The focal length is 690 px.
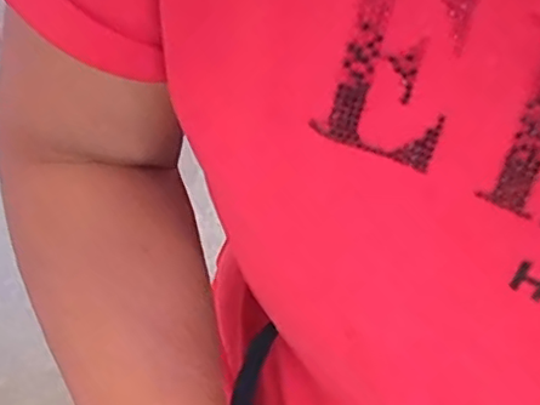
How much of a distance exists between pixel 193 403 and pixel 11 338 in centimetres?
77.1

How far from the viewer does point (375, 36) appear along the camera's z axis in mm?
173

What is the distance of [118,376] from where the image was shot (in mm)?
273

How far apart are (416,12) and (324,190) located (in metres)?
0.056

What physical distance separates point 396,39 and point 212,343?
16.8 cm

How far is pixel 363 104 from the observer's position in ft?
0.594

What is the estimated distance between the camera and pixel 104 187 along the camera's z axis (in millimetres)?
290

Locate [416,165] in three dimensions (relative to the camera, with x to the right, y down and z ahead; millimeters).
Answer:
(37, -9, 182)

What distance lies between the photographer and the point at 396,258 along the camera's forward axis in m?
0.200

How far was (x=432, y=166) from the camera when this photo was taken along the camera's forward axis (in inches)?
7.11

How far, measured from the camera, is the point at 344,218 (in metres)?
0.204

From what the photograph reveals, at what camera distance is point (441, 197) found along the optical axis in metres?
0.183

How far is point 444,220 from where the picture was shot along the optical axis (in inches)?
7.29

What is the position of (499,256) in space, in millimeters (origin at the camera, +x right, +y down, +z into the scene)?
(58, 14, 181)

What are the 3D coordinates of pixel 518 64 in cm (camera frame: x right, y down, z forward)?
(5.4, -2.9, 15.9)
